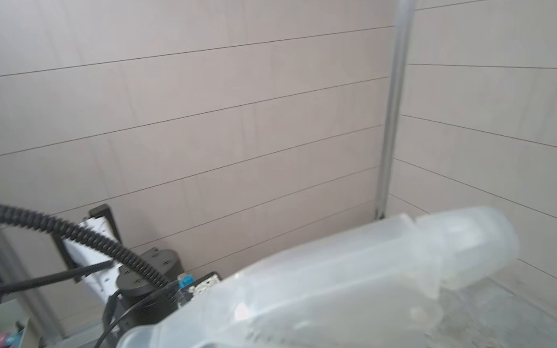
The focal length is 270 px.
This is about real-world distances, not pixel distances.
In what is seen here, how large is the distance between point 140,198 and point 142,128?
0.15 metres

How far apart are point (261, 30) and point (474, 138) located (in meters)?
0.55

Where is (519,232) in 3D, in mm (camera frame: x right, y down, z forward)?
(545, 127, 656)

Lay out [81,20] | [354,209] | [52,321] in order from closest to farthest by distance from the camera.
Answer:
[81,20], [52,321], [354,209]

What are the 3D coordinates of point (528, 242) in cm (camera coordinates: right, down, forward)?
(55.8, 14.5, 64.5)

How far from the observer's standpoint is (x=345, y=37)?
712mm

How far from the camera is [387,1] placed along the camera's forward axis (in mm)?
731

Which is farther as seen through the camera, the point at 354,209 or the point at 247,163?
the point at 354,209

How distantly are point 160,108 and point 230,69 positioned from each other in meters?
0.17

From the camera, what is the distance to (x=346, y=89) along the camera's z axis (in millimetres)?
767

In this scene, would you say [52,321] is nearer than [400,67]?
Yes

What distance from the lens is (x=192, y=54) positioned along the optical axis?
0.56 m

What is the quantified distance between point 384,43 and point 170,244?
0.75 m

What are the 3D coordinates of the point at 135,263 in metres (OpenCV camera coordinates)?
(-0.094, 0.055, 0.169)

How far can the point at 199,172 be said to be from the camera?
0.65 m

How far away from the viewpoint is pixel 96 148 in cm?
53.3

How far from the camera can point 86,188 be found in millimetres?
546

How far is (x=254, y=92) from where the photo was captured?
0.65 meters

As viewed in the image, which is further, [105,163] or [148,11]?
[105,163]

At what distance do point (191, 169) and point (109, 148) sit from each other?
0.571 feet

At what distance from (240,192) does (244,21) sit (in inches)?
14.60

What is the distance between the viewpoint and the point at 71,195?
537 mm

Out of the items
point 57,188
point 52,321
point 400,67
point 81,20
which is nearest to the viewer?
point 81,20
